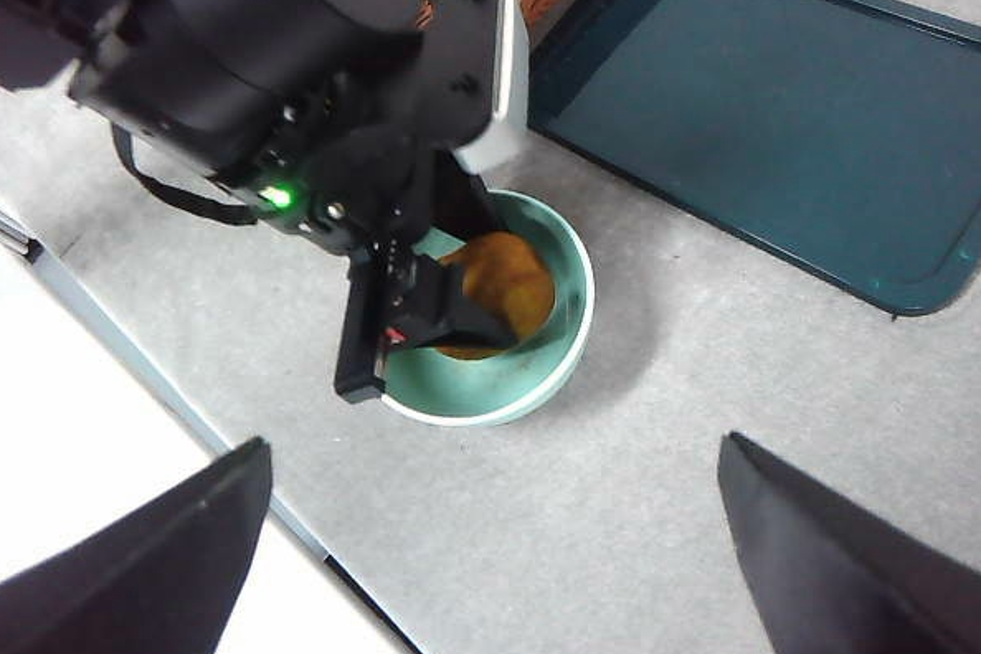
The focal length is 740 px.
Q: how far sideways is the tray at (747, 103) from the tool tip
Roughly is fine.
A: Right by 5 inches.
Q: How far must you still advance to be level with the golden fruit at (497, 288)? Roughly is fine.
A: 8 inches.
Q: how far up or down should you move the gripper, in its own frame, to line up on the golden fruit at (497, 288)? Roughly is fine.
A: Down by 2 inches.
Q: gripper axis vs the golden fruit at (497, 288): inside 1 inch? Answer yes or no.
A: No.
